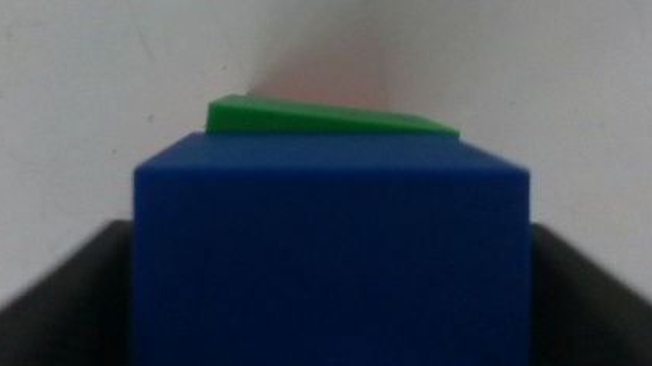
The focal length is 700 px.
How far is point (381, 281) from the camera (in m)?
0.106
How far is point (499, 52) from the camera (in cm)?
23.6
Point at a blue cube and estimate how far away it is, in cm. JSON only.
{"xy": [329, 267], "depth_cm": 10.6}
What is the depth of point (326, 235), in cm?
10.6
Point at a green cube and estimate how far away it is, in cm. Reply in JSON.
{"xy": [326, 117], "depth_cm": 21.4}
